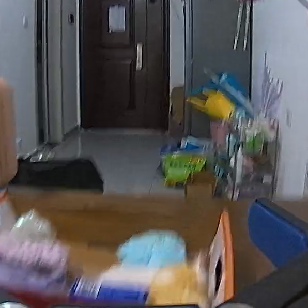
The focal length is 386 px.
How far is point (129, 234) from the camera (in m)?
0.526
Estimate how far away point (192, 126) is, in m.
3.216
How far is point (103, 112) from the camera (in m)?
5.093
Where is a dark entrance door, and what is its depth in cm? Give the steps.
Pixel: (122, 48)
Edge pixels: (79, 50), (167, 49)
Apparent size = √((167 − 79)² + (50 − 49)²) = 88 px
Physical size ≈ 116.6 cm
Depth = focal length × physical size / apparent size = 386 × 116.6 / 88 = 511.4 cm
